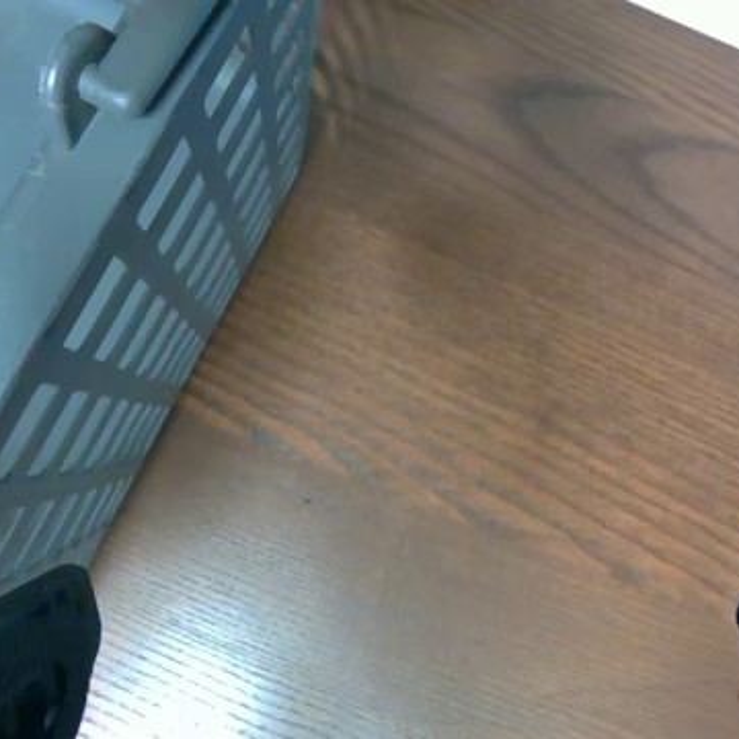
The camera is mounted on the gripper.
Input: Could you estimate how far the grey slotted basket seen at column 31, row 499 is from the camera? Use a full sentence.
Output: Relative to the camera, the grey slotted basket seen at column 31, row 499 sits at a depth of 193 millimeters.
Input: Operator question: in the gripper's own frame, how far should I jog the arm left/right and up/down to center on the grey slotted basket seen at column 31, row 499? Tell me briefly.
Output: Move 111 millimeters left and 46 millimeters down.
